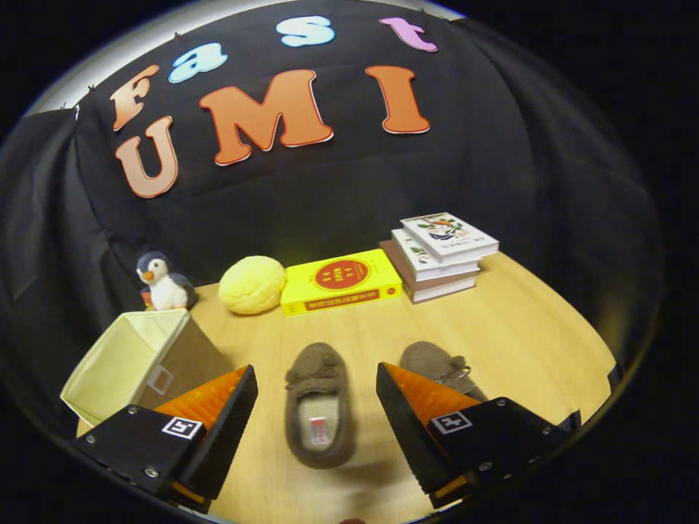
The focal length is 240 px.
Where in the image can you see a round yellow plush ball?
(253, 284)

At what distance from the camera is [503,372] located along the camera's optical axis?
26.0 cm

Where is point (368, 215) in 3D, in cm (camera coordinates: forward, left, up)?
(70.7, -5.8, 15.9)

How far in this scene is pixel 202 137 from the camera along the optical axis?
51.0 centimetres

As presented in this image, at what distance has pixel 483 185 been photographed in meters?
0.702

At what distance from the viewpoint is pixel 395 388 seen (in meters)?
0.111

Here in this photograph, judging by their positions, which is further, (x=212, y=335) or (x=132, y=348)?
(x=212, y=335)

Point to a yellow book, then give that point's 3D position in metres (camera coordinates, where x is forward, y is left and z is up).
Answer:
(341, 281), at (0.504, 0.016, -0.047)

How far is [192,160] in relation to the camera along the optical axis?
1.784 ft

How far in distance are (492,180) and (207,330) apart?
3.299ft

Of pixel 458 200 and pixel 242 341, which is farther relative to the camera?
pixel 458 200

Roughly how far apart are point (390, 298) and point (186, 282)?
510 millimetres

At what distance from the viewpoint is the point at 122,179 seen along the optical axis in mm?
525

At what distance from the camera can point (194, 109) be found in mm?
456

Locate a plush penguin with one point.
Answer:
(163, 282)

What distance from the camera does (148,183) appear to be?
552 millimetres

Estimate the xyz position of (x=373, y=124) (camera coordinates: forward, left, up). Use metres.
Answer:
(0.576, -0.084, 0.452)

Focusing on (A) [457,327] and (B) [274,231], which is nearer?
(A) [457,327]

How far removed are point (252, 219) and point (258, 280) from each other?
307 millimetres

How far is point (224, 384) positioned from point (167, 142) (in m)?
0.812
